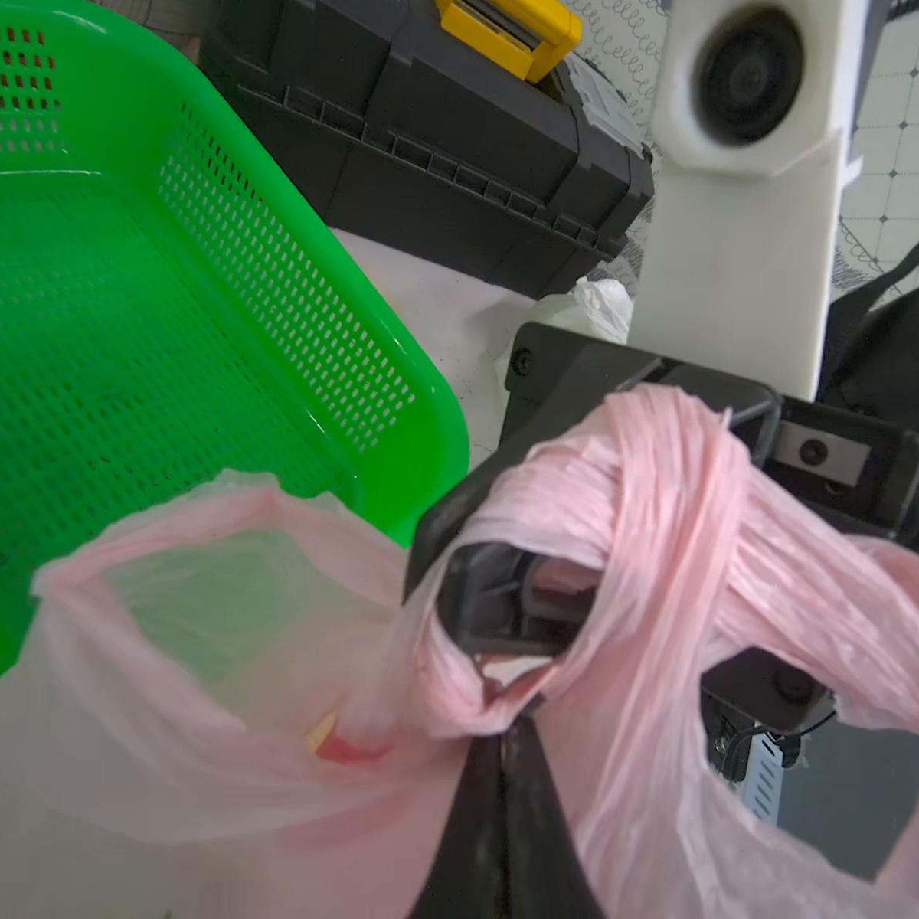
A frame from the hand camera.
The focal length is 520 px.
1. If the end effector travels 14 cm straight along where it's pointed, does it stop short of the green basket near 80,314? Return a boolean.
true
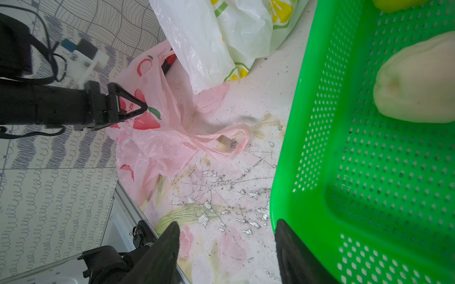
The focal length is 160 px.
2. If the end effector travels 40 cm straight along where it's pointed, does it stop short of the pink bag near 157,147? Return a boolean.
false
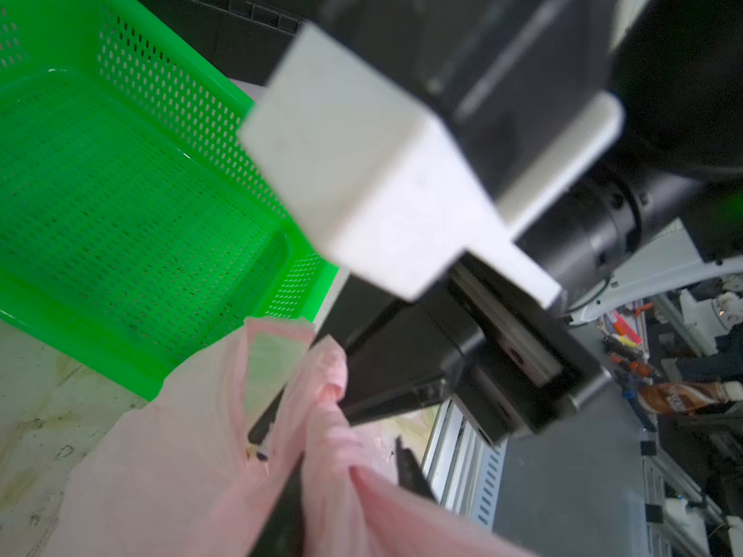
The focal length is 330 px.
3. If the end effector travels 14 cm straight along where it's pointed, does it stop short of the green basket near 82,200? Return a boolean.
true
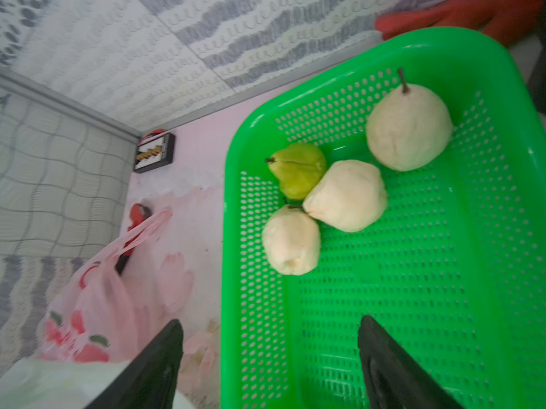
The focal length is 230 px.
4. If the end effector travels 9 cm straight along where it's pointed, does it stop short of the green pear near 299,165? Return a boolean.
true
